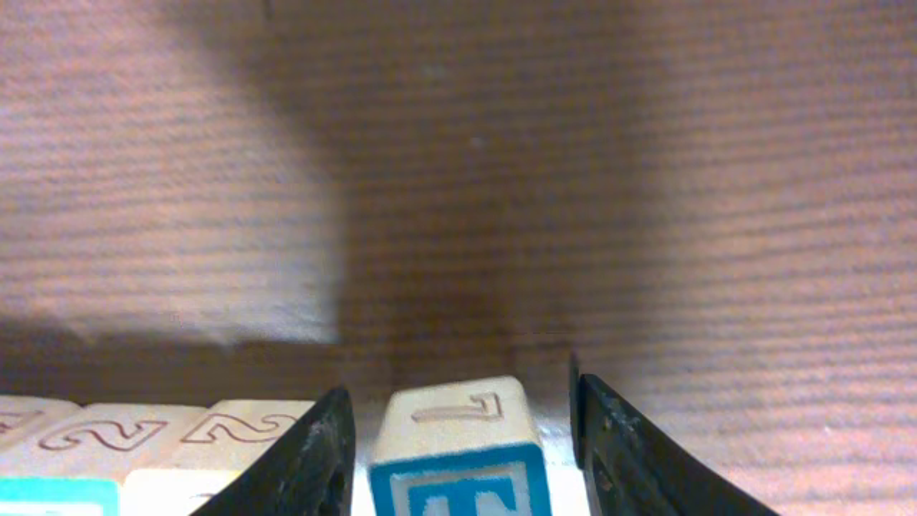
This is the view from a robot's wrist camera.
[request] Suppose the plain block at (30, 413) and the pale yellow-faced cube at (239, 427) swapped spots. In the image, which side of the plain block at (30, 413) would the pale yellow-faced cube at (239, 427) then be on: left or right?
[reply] Left
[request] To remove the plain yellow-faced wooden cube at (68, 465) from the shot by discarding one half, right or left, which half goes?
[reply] Left
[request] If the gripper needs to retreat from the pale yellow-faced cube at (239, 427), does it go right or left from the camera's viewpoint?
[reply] Right
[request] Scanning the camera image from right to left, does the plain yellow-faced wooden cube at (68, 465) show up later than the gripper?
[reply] Yes
